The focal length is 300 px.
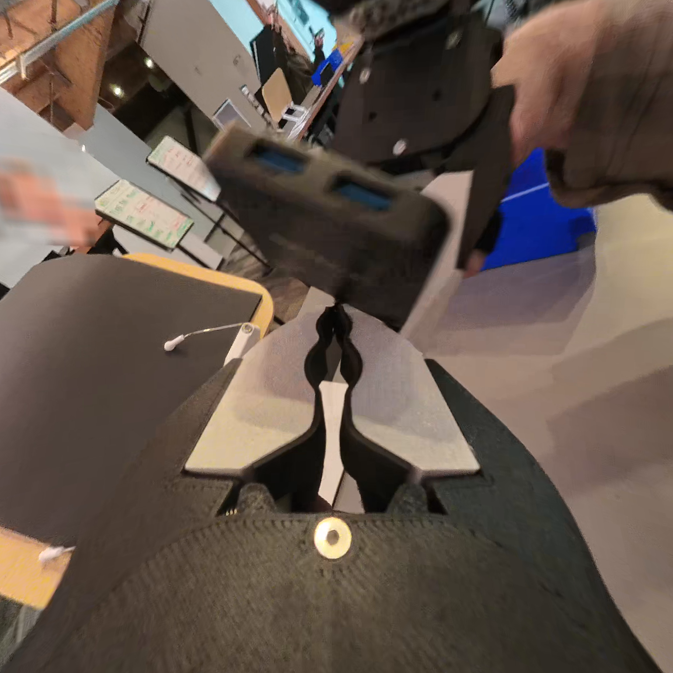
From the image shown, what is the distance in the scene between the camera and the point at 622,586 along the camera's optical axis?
0.188m

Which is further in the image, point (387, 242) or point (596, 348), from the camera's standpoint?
point (596, 348)

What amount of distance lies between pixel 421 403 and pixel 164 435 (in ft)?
0.210

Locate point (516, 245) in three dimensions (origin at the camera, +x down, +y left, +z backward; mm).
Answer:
(-101, -199, -329)

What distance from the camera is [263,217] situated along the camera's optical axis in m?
0.073

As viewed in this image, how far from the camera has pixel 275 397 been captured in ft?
0.264

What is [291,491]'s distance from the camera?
2.92 inches

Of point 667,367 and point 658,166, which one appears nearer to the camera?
point 658,166

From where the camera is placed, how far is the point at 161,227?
1.278m

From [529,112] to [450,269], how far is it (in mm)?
98

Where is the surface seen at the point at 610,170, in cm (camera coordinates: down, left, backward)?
(-9.9, -16.4, -17.7)

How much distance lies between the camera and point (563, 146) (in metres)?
0.183

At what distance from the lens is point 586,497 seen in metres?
0.217

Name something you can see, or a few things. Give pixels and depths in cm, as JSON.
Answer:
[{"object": "grey table", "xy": [555, 342], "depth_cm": 28.4}, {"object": "black switch", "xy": [325, 223], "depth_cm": 6.4}]

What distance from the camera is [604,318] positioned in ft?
0.878

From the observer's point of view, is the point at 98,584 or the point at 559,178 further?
the point at 559,178

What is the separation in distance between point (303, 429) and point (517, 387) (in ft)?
0.922
